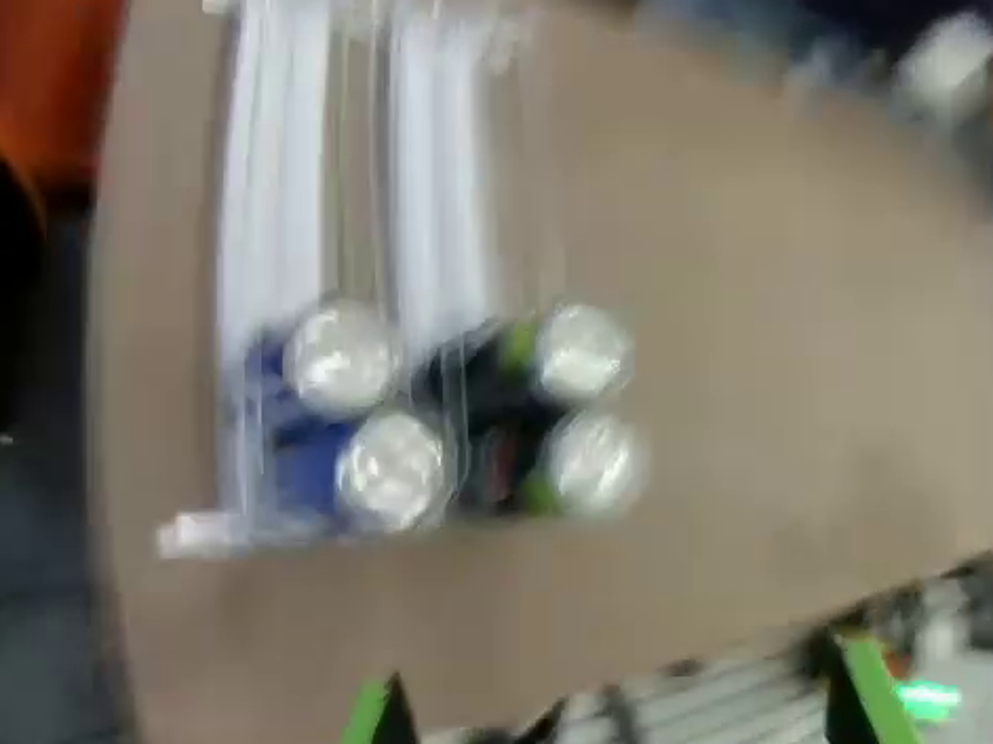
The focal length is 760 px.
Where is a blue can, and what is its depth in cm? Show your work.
Pixel: (367, 424)
Edge pixels: (363, 420), (363, 532)
Size in pixels = 532 - 420 = 112 px
True size ≈ 4.7 cm
Distance from the camera = focal length · true size / size in pixels = 760 · 4.7 / 112 = 31.9 cm
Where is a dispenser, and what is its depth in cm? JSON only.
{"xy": [315, 127], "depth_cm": 43.6}
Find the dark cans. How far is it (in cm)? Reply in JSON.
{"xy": [585, 353], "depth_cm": 37.2}
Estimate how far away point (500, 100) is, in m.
0.532
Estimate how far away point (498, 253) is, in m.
0.520
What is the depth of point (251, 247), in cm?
40.8
